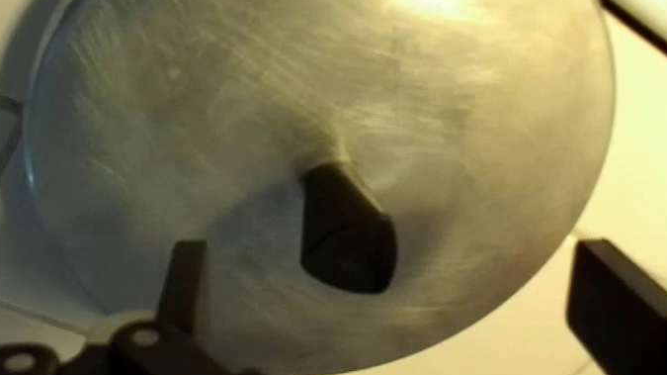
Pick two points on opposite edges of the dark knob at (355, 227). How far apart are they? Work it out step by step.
Actual size ≈ 2.1 cm
Edges: (302, 226), (393, 229)
Size in the image = √((393 - 302)² + (229 - 226)²) = 91 px
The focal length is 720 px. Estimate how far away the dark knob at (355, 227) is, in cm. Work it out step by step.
Depth = focal length × actual size / size in the image = 720 × 2.1 / 91 = 16.6 cm
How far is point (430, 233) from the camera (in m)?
0.199
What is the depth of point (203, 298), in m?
0.151
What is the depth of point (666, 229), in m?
0.246
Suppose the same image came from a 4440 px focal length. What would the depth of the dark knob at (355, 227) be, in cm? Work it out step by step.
Depth = focal length × actual size / size in the image = 4440 × 2.1 / 91 = 102.5 cm
